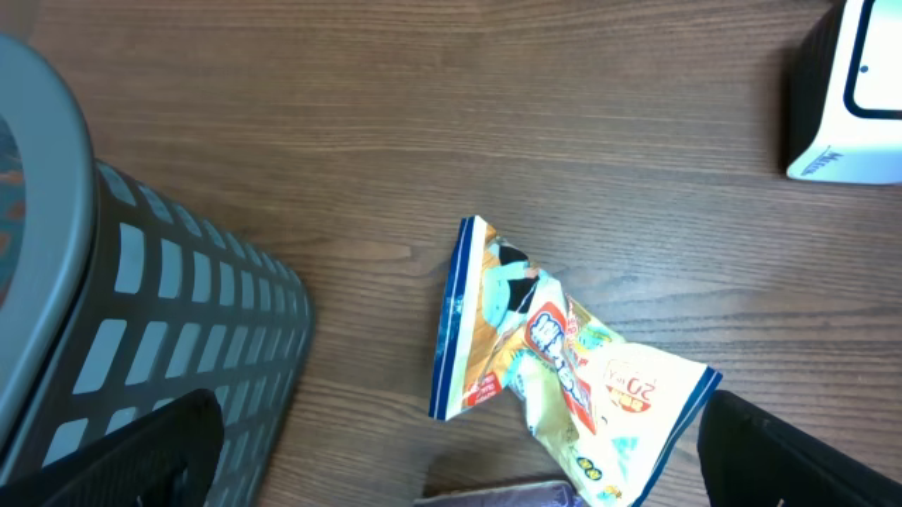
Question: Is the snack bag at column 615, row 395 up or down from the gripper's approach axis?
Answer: For pointing at the snack bag at column 615, row 395, the required vertical shift in the tool frame is down.

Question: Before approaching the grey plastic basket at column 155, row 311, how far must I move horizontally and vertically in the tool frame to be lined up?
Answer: It's 12.0 cm to the left and 3.0 cm down.

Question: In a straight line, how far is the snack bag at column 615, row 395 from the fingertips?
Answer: Around 25.5 cm to the snack bag.

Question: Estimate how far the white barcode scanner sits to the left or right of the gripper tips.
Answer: Around 25.9 cm to the right.

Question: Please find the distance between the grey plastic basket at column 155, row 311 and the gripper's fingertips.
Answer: Distance is 15.0 cm.

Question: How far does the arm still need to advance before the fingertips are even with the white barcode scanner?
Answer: About 25.0 cm, forward only.

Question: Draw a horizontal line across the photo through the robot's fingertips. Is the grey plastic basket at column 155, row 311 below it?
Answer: No.

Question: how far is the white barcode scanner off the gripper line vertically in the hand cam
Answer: 4.9 cm up relative to the gripper axis.

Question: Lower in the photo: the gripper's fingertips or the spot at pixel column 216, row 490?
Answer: In the photo, the spot at pixel column 216, row 490 appears lower than the gripper's fingertips.

